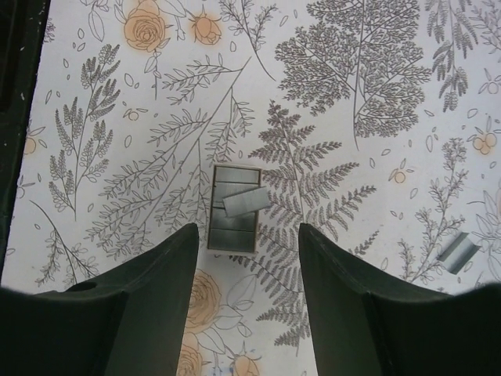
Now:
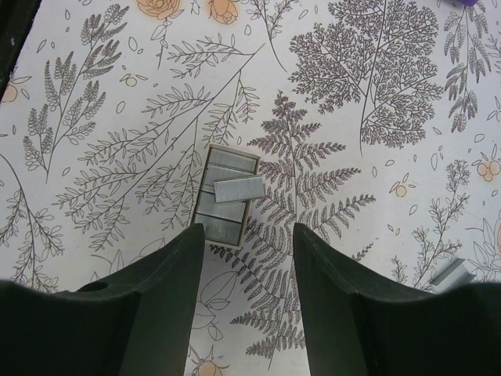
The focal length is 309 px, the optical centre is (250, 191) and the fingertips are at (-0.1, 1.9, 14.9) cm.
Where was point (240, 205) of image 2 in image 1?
[250, 215]
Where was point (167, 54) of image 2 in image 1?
[162, 84]
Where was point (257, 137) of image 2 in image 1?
[256, 148]
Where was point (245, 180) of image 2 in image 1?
[251, 192]
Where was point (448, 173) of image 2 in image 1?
[444, 153]
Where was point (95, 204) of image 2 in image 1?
[120, 232]
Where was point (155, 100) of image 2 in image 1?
[158, 129]
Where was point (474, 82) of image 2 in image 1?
[462, 58]
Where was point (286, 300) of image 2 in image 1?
[304, 293]
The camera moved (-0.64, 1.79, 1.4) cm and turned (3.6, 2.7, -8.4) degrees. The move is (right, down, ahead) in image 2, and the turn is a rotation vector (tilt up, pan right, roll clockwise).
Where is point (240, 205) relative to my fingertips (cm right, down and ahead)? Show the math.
Match in image 1: (250, 215)
Lens distortion: small
With the camera's turn undone = (250, 215) rotated by (-3.6, -2.7, 8.4) degrees = (230, 233)
Disparity in y = 233 − 205 = 28 px
Pixels from centre = 233 − 191 = 42 px
Depth = (focal length × move down − pixels from centre × move ahead) / disparity = (309 × 1.79 − 42 × 1.4) / 28 = (553.11 − 58.8) / 28 = 494.31 / 28 = 17.7 cm
Right of the camera = (x − centre x) × depth / focal length = (240 − 250) × 17.7 / 309 = -0.6 cm
Down from the camera = (y − centre y) × depth / focal length = (205 − 191) × 17.7 / 309 = 0.8 cm
From the fingertips = (right, down, depth) − fingertips = (-0.6, 0.8, 17.7) − (-0.1, 1.9, 14.9) = (-0.5, -1.1, 2.8) cm
Would the fingertips close on that exact spot? no
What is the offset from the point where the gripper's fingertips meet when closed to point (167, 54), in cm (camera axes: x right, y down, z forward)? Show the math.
Match in image 1: (162, 84)
Lens distortion: small
With the camera's turn undone = (162, 84) rotated by (-3.6, -2.7, 8.4) degrees = (163, 91)
Disparity in y = 91 − 54 = 37 px
Pixels from centre = 91 − 191 = -100 px
Depth = (focal length × move down − pixels from centre × move ahead) / disparity = (309 × 1.79 − (-100) × 1.4) / 37 = (553.11 − (-140)) / 37 = 693.11 / 37 = 18.7 cm
Right of the camera = (x − centre x) × depth / focal length = (167 − 250) × 18.7 / 309 = -5.0 cm
Down from the camera = (y − centre y) × depth / focal length = (54 − 191) × 18.7 / 309 = -8.3 cm
From the fingertips = (right, down, depth) − fingertips = (-5.0, -8.3, 18.7) − (-0.1, 1.9, 14.9) = (-4.9, -10.2, 3.8) cm
Would the fingertips close on that exact spot? no
